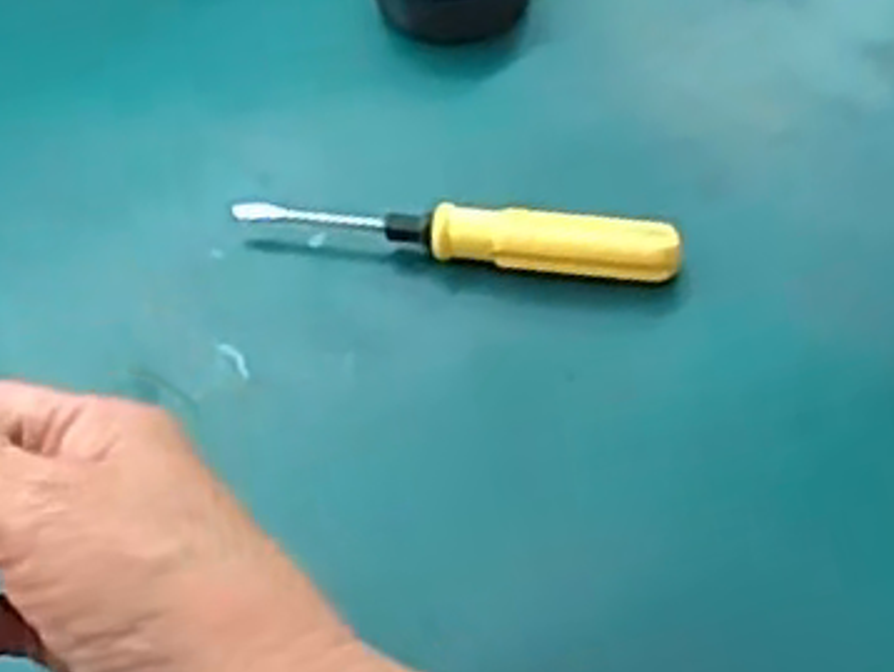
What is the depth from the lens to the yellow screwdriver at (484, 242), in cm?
42.5
